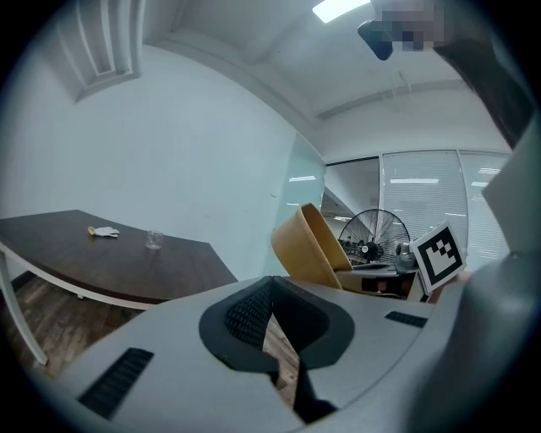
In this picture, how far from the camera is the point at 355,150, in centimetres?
About 195.7 centimetres
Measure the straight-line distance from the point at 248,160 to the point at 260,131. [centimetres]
About 45.5 centimetres
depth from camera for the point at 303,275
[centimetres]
About 12.7 centimetres
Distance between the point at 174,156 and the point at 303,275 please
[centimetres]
About 135.6 centimetres
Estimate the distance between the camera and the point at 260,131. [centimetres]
About 145.2 centimetres
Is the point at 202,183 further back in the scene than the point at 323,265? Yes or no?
Yes
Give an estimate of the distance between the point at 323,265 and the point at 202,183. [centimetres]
About 128.2 centimetres
